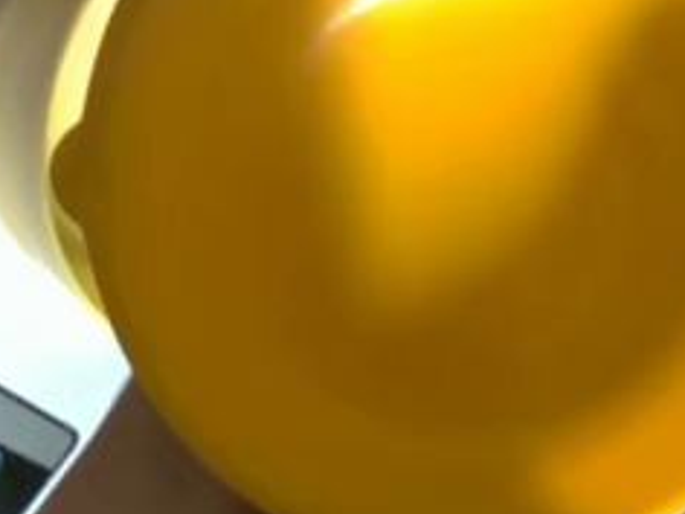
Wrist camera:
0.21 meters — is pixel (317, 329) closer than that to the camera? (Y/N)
Y
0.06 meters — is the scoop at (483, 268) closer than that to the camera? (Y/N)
N
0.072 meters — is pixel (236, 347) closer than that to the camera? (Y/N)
N
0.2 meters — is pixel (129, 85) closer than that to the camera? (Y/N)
Y
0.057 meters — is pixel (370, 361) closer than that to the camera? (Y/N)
N
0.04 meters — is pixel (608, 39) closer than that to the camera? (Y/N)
N
